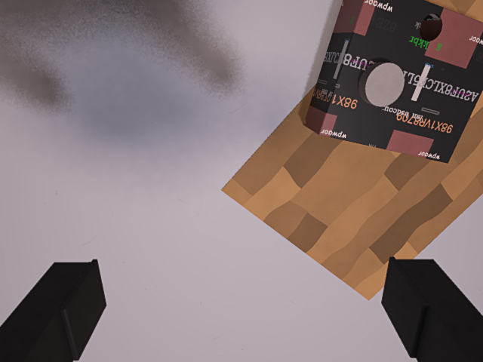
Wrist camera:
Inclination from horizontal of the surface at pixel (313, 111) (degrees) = 90
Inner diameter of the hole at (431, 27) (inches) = 0.7
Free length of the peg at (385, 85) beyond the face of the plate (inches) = 0.4
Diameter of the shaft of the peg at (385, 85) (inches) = 1.2
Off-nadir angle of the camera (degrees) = 25
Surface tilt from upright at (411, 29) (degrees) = 90
